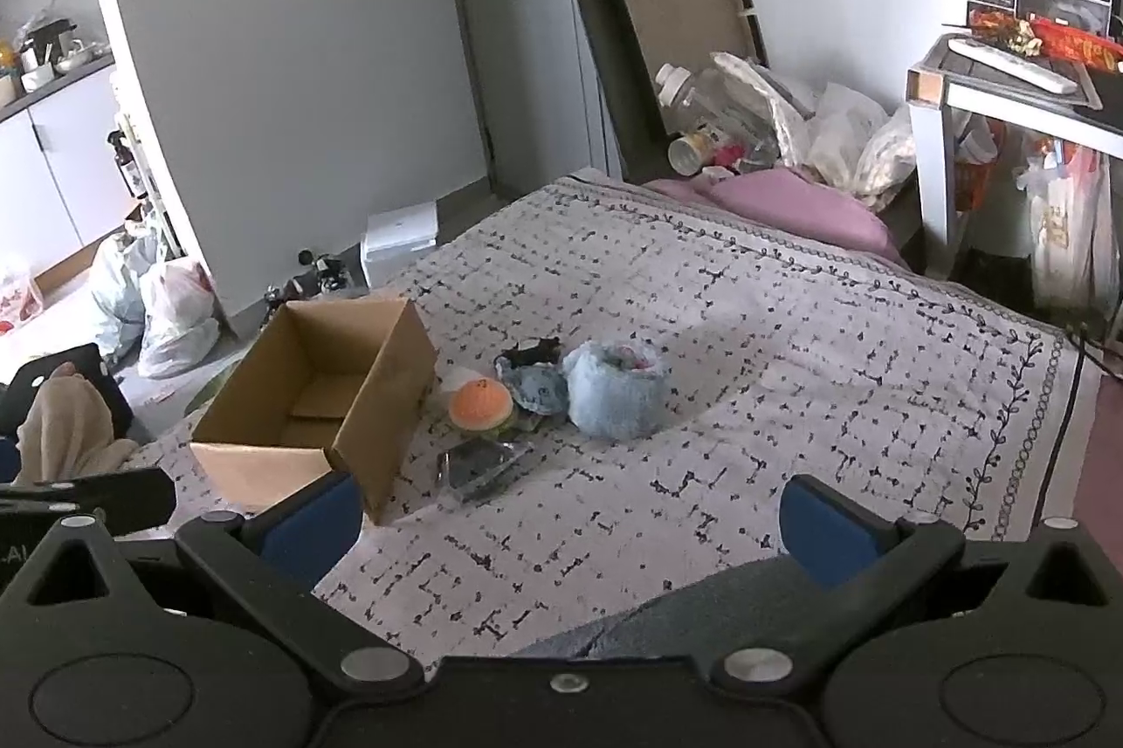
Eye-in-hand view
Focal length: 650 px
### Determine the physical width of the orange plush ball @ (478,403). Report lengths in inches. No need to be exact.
2 in

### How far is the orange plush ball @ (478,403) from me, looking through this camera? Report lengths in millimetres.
539 mm

